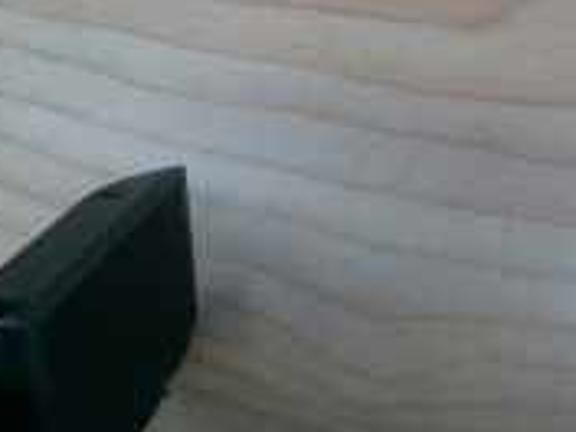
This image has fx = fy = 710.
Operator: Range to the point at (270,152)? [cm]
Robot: about 12 centimeters
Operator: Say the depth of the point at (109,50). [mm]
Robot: about 130 millimeters
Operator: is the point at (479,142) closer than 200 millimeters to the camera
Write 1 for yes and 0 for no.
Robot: 1
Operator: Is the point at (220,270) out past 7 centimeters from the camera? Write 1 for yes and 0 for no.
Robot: 1
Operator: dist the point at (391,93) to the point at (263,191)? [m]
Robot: about 0.03 meters
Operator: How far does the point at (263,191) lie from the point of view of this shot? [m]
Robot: about 0.11 meters
